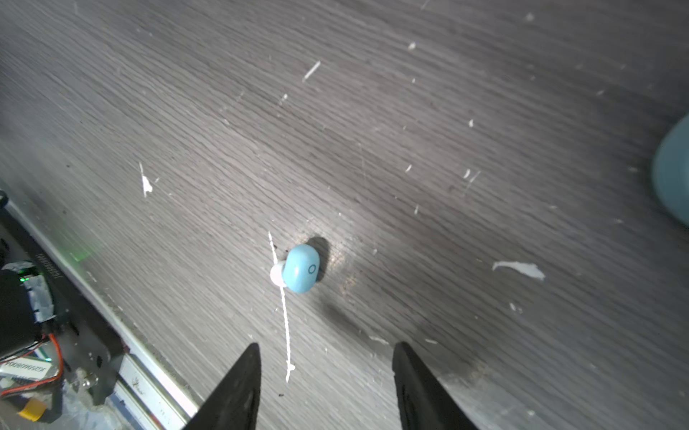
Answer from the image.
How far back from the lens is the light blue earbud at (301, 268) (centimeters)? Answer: Around 11 cm.
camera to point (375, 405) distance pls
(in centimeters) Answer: Around 12 cm.
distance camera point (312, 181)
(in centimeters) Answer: Around 11 cm.
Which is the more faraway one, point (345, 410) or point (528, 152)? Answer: Point (345, 410).
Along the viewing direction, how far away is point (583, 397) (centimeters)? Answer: Around 9 cm.
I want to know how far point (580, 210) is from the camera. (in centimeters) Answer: Around 8 cm.
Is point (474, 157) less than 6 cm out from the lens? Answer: No.
